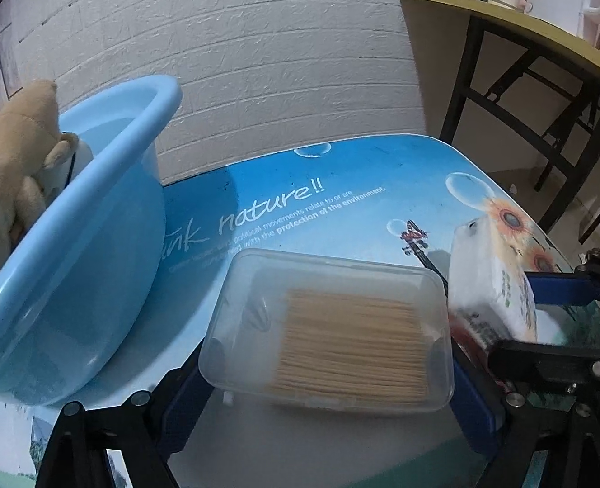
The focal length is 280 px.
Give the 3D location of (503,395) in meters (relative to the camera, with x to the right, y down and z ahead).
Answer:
(0.060, 0.045, 0.057)

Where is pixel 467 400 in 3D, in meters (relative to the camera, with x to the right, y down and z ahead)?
(0.053, 0.050, 0.066)

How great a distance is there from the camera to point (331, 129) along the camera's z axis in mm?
693

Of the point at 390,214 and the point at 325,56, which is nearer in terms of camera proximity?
the point at 390,214

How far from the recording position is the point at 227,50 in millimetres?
468

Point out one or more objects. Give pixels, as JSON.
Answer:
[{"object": "clear toothpick box", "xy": [329, 336]}]

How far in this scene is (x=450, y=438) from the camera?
0.085 m

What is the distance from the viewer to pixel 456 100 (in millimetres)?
570

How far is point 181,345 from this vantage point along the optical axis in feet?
0.410

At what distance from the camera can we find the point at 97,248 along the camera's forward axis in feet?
0.271

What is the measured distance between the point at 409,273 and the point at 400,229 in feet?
0.225

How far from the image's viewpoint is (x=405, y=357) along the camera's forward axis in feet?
0.284

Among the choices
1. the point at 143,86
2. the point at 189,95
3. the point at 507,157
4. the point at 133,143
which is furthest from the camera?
the point at 507,157

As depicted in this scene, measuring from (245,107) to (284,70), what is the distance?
0.414ft

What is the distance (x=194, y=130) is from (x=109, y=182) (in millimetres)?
614

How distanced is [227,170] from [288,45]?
462mm

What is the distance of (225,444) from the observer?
0.092 m

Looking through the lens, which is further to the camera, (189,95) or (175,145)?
(175,145)
